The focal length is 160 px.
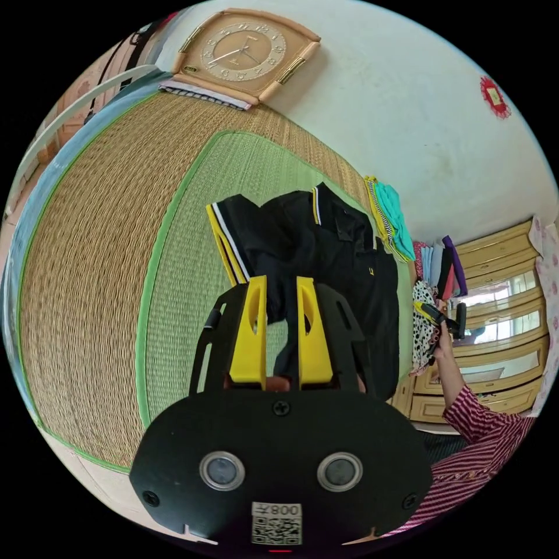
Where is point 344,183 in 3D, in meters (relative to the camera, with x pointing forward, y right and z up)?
(0.647, 0.282, 0.463)

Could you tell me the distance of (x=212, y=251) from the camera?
0.915 feet

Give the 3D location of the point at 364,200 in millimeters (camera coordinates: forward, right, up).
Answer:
(743, 428, 444)

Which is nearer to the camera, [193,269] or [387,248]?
[193,269]

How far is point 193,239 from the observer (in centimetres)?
26.2

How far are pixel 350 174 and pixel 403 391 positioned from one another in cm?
235.7

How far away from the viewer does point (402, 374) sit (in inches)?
26.13

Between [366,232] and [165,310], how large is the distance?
671 mm

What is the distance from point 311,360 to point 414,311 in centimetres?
122.1

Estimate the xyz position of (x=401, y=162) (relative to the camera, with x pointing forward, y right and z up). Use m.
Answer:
(0.646, 0.693, 0.713)

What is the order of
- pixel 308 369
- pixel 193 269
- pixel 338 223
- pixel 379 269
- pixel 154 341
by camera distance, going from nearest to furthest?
pixel 308 369 → pixel 154 341 → pixel 193 269 → pixel 338 223 → pixel 379 269

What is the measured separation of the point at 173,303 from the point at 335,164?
85.6 cm

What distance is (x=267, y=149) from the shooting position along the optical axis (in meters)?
0.409

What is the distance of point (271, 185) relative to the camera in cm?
38.9

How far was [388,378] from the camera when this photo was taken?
1.716 feet

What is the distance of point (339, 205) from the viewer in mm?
499

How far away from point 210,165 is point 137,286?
30.3cm

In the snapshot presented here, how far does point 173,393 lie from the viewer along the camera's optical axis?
19.5 centimetres

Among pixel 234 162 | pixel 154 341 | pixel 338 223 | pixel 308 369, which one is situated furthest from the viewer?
pixel 338 223

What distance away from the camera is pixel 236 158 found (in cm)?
34.1

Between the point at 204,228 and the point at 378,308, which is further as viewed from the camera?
the point at 378,308

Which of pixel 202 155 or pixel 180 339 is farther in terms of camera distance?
pixel 202 155

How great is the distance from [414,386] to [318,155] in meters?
2.454
